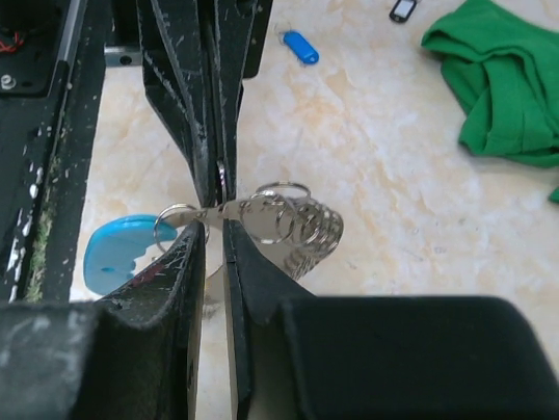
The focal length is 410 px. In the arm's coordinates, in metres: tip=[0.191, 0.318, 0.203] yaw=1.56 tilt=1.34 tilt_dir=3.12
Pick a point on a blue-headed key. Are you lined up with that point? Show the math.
Blue-headed key: at (298, 46)
Going straight down, the gripper lands at: (201, 309)
Offset right in the picture ≈ 0.096 m
Offset up in the picture ≈ 0.269 m
Picture right, in the arm's axes = (cos(yaw), sin(yaw)) = (cos(1.56), sin(1.56)) = (0.011, 1.000)
Picture up, in the arm's axes = (-sin(yaw), cos(yaw)) = (-1.000, 0.011)
Move = offset right × picture right + offset up × picture up = 0.096 × (0.011, 1.000) + 0.269 × (-1.000, 0.011) = (-0.268, 0.099) m
Target = tip + move = (0.191, 0.318) + (-0.268, 0.099) = (-0.077, 0.417) m
Length of the move = √((-0.268)² + 0.099²) = 0.286 m
Lined up (within 0.02 m)? 0.286 ≥ 0.02, so no
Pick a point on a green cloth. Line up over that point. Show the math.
Green cloth: at (507, 99)
Going straight down, the gripper lands at: (201, 309)
Offset right in the picture ≈ 0.271 m
Offset up in the picture ≈ 0.177 m
Picture right, in the arm's axes = (cos(yaw), sin(yaw)) = (cos(1.56), sin(1.56)) = (0.011, 1.000)
Picture up, in the arm's axes = (-sin(yaw), cos(yaw)) = (-1.000, 0.011)
Move = offset right × picture right + offset up × picture up = 0.271 × (0.011, 1.000) + 0.177 × (-1.000, 0.011) = (-0.174, 0.273) m
Target = tip + move = (0.191, 0.318) + (-0.174, 0.273) = (0.017, 0.591) m
Length of the move = √((-0.174)² + 0.273²) = 0.324 m
Lined up already (within 0.02 m)? 0.324 ≥ 0.02, so no
